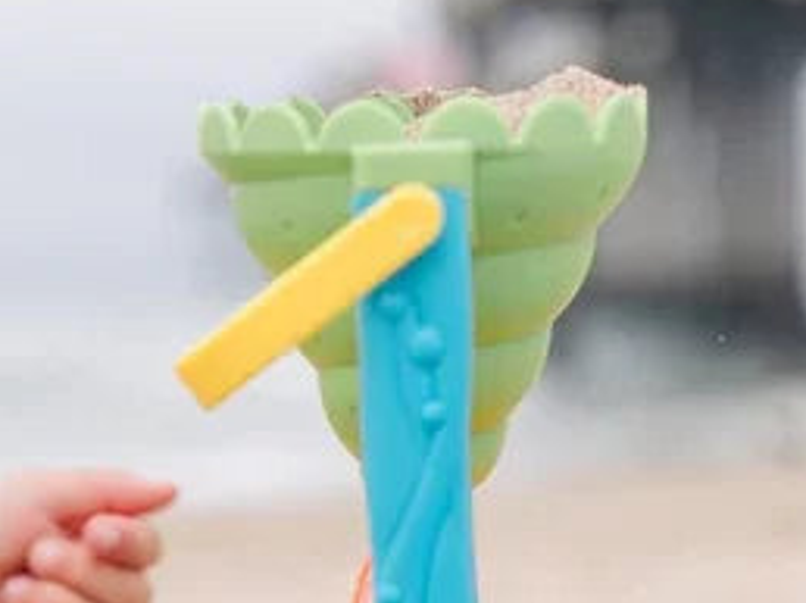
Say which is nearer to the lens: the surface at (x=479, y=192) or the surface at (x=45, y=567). the surface at (x=479, y=192)
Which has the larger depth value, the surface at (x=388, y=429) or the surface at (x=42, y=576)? the surface at (x=42, y=576)
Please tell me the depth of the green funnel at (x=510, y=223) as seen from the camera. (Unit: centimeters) around 102.4cm
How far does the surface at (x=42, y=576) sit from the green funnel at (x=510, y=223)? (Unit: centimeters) around 34.4cm
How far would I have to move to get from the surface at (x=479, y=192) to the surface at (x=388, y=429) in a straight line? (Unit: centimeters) around 6.0cm
